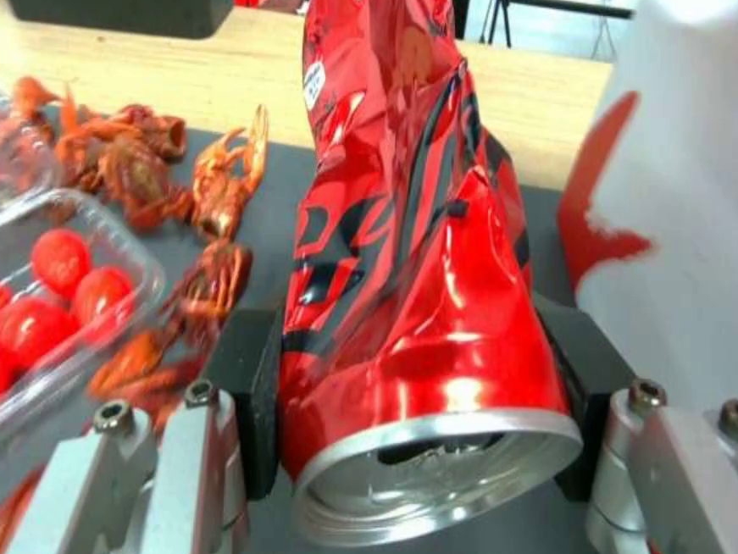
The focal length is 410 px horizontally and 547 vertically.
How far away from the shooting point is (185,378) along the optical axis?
192 millimetres

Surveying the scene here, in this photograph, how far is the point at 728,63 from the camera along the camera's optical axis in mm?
125

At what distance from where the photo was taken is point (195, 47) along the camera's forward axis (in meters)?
0.463

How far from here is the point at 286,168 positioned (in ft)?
1.081

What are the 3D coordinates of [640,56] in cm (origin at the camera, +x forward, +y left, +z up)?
(18.9, -12.5, 7.6)

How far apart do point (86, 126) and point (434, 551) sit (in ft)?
1.015

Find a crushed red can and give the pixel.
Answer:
[418, 235]

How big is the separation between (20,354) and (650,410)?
0.795 feet

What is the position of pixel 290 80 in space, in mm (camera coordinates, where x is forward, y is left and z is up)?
(430, 83, 154)

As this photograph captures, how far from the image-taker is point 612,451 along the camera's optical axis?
8.3cm

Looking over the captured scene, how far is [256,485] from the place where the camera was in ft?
0.293

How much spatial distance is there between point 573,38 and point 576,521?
2.606 metres

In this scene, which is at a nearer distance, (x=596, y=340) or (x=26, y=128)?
(x=596, y=340)

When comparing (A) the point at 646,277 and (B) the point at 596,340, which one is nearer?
(B) the point at 596,340

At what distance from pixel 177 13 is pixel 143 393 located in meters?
0.395

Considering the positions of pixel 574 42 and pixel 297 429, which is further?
pixel 574 42

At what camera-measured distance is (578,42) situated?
7.577 ft

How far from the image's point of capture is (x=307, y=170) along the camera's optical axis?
1.084ft
